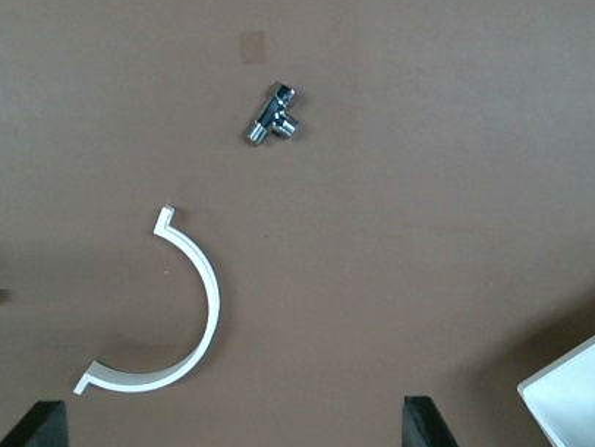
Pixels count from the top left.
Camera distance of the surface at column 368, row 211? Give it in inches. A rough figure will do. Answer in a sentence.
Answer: From the viewpoint of this photo, the surface at column 368, row 211 is 21 in away.
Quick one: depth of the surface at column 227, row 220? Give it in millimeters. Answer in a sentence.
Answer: Seen from the camera, the surface at column 227, row 220 lies at a depth of 529 mm.
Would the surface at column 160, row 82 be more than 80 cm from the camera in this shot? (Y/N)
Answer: N.
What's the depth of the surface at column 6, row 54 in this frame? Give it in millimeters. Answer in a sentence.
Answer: Relative to the camera, the surface at column 6, row 54 sits at a depth of 504 mm.
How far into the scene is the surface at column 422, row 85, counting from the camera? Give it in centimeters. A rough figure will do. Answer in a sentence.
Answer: The surface at column 422, row 85 has a depth from the camera of 52 cm.
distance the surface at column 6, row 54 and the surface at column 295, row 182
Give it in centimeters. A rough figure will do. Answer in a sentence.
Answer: Taking depth into account, the surface at column 6, row 54 and the surface at column 295, row 182 are 29 cm apart.
